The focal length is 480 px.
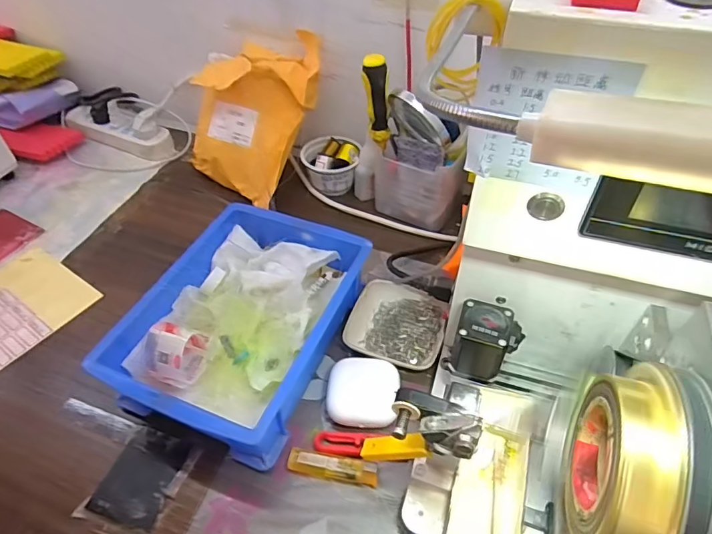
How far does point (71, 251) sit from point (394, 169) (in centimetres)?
42.8

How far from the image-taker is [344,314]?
0.51m

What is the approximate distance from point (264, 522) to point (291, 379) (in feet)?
0.38

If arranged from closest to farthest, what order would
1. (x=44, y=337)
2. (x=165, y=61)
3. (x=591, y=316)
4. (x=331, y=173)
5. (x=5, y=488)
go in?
1. (x=591, y=316)
2. (x=5, y=488)
3. (x=44, y=337)
4. (x=331, y=173)
5. (x=165, y=61)

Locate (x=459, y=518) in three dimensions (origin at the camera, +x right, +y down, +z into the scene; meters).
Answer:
(0.080, 0.193, 0.371)

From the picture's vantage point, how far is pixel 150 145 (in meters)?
0.73

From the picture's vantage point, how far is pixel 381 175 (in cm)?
62.0

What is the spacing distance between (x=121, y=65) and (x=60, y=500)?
699mm

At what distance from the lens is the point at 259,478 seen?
419 millimetres

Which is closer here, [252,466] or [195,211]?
[252,466]

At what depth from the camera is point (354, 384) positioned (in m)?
0.45

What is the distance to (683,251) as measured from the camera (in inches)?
10.94

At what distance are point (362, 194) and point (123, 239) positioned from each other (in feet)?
1.07

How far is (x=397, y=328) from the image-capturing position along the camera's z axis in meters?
0.50

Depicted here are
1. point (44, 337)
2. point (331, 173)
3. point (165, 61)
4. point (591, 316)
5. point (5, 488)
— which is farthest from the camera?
point (165, 61)

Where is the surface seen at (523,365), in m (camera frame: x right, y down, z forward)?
(0.163, 0.095, 0.468)

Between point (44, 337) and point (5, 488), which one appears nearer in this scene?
point (5, 488)

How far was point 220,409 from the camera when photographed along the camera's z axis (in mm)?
440

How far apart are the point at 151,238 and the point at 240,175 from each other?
0.472ft

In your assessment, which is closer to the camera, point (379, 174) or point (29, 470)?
point (29, 470)

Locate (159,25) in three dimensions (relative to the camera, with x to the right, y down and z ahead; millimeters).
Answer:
(-304, -376, 750)

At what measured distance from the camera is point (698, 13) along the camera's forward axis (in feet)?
0.72

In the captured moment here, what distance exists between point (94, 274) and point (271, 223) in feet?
0.80
